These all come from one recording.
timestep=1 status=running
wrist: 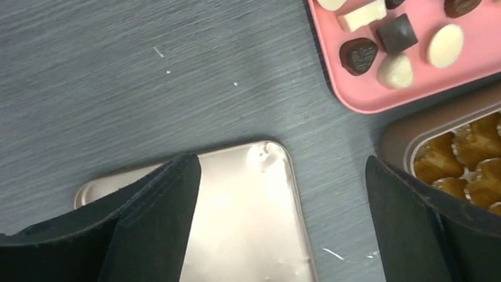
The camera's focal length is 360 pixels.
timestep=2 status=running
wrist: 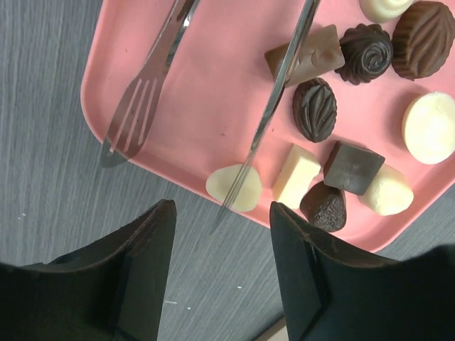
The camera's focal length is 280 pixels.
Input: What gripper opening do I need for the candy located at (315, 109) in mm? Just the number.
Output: 23
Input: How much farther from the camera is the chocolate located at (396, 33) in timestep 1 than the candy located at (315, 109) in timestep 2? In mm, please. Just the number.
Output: 140
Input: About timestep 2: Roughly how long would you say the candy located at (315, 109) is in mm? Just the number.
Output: 34
